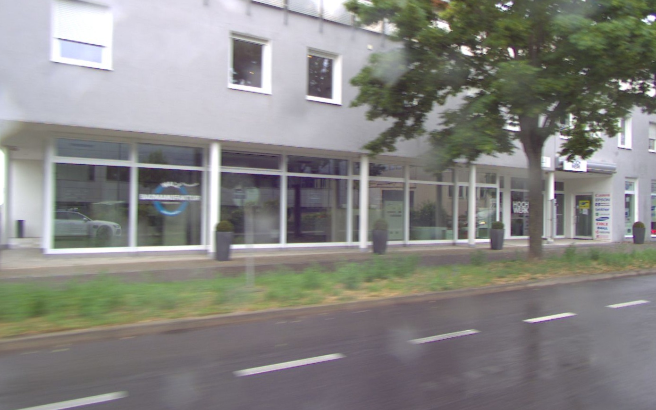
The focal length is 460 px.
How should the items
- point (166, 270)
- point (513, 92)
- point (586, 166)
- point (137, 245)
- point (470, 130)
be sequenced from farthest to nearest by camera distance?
point (586, 166) > point (137, 245) > point (166, 270) > point (470, 130) > point (513, 92)

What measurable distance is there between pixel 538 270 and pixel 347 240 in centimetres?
733

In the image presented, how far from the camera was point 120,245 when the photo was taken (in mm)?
12227

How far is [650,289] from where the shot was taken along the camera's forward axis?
26.4 feet

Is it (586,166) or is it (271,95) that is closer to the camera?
(271,95)

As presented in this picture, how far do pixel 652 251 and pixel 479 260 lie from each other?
6025 mm

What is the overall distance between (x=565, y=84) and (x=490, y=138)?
146 cm

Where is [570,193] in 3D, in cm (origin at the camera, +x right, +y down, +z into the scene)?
(1253, -58, 2448)

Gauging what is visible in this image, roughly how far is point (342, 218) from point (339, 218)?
0.11 m

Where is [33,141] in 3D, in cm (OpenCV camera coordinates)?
(-910, -187, 1405)

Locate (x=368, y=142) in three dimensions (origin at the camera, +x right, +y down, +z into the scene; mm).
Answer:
(1070, -1589, 12413)

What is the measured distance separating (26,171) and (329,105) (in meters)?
12.5

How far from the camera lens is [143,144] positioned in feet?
46.6

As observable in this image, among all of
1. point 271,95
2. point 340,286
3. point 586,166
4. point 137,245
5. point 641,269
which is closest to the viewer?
point 340,286

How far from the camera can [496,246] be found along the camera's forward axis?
55.6ft

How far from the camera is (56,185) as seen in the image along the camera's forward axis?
11.4m

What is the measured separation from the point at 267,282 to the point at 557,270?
6.20 meters

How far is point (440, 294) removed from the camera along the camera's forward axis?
25.1 ft

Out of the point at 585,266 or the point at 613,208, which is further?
the point at 613,208

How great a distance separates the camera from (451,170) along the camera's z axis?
18.7m

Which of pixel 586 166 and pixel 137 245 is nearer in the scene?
pixel 137 245

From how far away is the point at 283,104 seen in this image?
13.5 m

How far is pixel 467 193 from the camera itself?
706 inches
